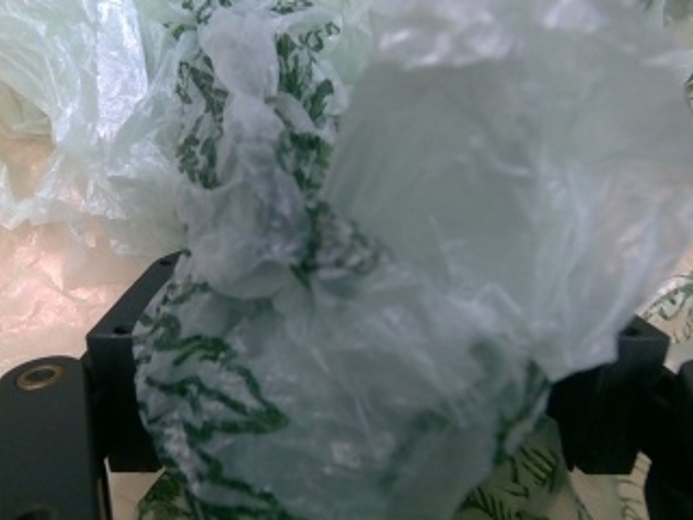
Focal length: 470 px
what depth is the surface at column 390, row 109 at
(in m) Roughly is fine. Digits only.
0.06
What is the depth value of the crumpled bag seen at column 343, row 326? (in m) Roughly is fine. Digits only.
0.06
Depth estimate for the surface at column 351, row 144, please. (in m) Roughly is fine. Digits only.
0.06
Quick one: depth of the surface at column 657, row 395? (in m) Roughly is fine. Digits only.
0.08
What is the distance between the camera and the surface at column 215, row 150? (in m) Roughly is fine. Digits only.
0.07
